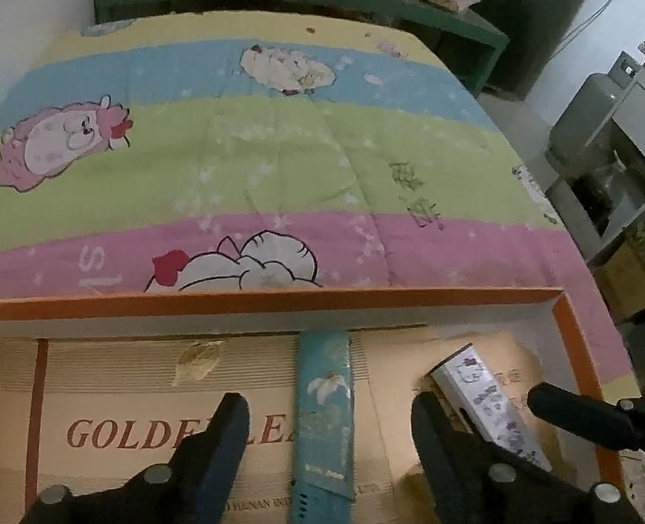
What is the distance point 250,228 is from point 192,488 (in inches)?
5.52

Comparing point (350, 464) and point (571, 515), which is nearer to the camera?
point (571, 515)

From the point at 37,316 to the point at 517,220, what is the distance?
0.30 m

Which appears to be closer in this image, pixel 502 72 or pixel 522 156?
pixel 522 156

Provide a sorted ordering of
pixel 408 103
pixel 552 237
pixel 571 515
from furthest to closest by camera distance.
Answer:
pixel 408 103 → pixel 552 237 → pixel 571 515

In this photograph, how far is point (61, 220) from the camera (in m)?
0.17

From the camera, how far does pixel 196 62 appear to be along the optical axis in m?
0.29

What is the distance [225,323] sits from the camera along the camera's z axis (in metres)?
0.15

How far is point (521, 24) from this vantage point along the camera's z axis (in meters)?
1.42

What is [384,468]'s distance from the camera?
13.3 centimetres

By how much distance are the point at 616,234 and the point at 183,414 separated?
4.301 ft

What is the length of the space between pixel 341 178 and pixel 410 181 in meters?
0.05

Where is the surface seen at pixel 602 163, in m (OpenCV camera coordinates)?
(1.003, -0.392, 1.049)

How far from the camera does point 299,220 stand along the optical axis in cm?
20.3

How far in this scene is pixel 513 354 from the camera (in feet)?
0.59

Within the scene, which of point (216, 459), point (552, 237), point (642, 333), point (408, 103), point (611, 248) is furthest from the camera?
point (611, 248)

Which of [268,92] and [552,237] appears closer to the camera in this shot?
[552,237]

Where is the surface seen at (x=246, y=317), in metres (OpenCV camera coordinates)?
(-0.031, 0.022, 0.147)

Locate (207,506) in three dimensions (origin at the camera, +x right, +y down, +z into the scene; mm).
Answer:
(-28, 58, 73)

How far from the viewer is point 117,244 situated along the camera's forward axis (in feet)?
0.56

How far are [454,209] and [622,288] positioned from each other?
3.671 ft

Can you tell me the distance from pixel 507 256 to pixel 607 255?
1133 millimetres

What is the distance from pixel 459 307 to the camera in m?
0.17
